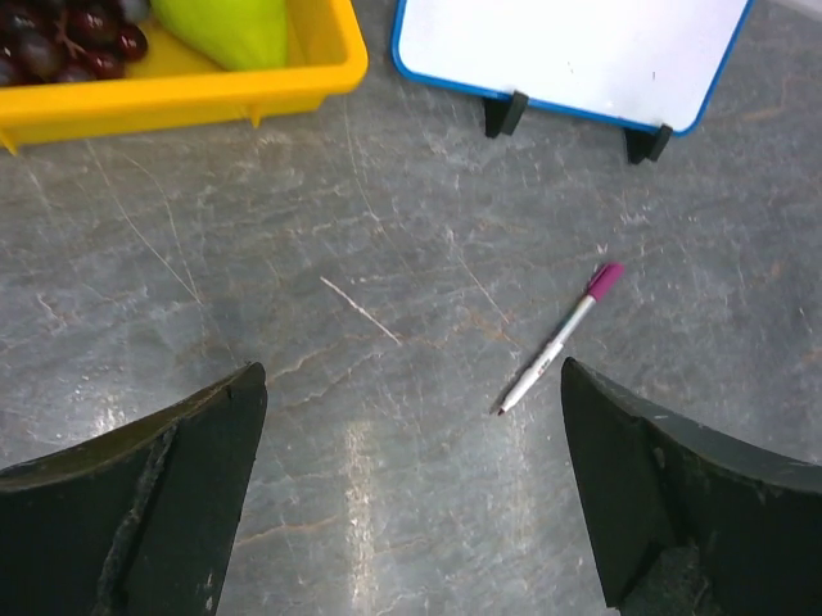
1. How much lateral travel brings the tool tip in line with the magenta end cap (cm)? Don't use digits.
Sixteen centimetres to the right
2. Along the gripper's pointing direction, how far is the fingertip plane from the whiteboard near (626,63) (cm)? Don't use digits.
Thirty-two centimetres
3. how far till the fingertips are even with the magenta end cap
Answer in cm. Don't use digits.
Twenty-one centimetres
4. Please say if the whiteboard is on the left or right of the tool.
Right
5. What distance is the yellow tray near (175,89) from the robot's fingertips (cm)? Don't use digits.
Nineteen centimetres
